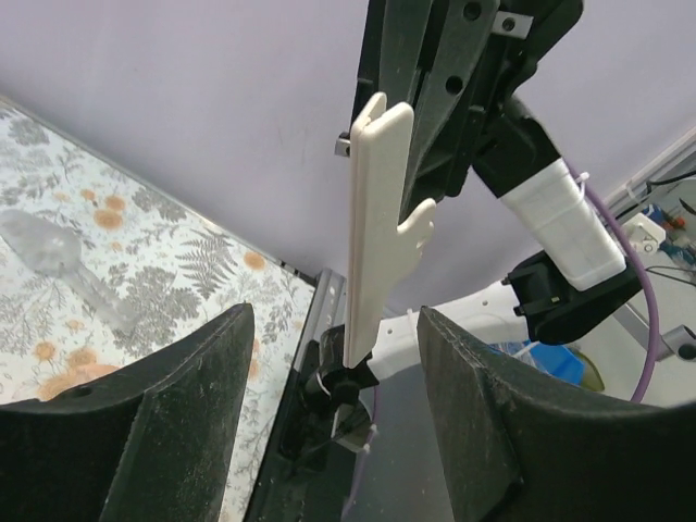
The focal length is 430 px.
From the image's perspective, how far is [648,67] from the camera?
56.6 centimetres

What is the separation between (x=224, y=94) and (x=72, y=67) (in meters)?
0.254

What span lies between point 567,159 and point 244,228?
564mm

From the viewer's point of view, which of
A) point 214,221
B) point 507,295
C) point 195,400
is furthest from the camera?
point 214,221

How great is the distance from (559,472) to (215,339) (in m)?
0.080

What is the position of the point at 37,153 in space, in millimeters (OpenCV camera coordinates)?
(-462, -170, 645)

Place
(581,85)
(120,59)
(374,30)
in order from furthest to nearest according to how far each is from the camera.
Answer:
(120,59), (581,85), (374,30)

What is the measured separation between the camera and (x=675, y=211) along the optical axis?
272.6 cm

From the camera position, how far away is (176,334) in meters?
0.577

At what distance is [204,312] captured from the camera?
0.626 metres

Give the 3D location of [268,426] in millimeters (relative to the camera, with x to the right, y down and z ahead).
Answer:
(-95, 214, 564)

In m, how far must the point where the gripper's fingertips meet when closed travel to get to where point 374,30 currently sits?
0.151

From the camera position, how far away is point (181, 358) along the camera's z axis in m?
0.095

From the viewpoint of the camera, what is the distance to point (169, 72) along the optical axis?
66.2 centimetres

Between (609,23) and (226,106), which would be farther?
(226,106)

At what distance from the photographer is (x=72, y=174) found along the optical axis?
0.656 metres

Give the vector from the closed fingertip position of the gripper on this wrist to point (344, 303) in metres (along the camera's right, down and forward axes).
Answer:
(0.010, 0.056, 0.669)

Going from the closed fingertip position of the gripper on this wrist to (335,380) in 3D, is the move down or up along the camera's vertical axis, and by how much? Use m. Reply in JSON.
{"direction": "down", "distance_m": 0.127}

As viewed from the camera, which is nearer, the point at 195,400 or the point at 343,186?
the point at 195,400

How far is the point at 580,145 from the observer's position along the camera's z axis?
2.090 feet

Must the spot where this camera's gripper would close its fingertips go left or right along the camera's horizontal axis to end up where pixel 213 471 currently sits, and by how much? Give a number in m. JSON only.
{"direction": "left", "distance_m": 0.030}

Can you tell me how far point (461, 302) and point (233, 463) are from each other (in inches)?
12.92

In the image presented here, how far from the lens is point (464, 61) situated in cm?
19.4

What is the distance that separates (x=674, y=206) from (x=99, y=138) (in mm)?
3272

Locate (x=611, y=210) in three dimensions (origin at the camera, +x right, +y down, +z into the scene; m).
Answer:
(0.429, -0.086, 0.666)

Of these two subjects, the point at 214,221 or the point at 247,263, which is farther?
the point at 214,221

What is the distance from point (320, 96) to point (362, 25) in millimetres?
116
